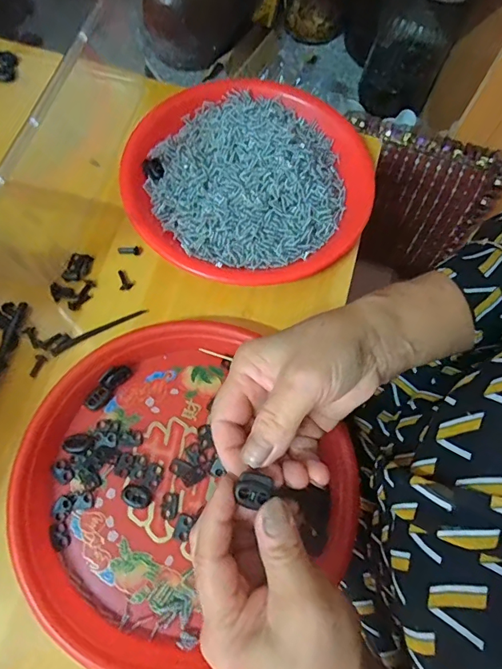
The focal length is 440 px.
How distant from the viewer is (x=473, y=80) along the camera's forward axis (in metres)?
0.889

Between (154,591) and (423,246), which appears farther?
(423,246)

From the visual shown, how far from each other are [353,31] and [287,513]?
1186 millimetres

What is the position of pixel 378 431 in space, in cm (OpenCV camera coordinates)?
(10.4, 7.9, 36.0)

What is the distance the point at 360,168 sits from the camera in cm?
41.6

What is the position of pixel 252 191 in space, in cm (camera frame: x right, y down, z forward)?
(0.1, -12.9, 39.6)

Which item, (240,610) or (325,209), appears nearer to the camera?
(240,610)

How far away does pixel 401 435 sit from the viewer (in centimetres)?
29.2

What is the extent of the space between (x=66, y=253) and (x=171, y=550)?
261mm

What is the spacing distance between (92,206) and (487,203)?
0.740 metres

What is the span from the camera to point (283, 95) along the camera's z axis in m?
0.448

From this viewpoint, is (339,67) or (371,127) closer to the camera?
(371,127)

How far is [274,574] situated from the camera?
0.219 meters

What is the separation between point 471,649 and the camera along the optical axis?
17.9 centimetres

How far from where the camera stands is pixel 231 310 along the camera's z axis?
0.385 meters

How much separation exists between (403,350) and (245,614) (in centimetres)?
16.7

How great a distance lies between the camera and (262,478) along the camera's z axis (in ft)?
0.769

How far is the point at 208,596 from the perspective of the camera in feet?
0.695

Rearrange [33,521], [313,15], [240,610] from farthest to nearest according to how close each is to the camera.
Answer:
1. [313,15]
2. [33,521]
3. [240,610]

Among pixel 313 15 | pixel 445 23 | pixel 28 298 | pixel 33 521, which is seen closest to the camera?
pixel 33 521

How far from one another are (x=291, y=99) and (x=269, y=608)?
1.445 ft

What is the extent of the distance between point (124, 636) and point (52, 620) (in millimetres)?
48

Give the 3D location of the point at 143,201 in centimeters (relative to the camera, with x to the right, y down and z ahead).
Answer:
(-9.7, -12.1, 40.0)
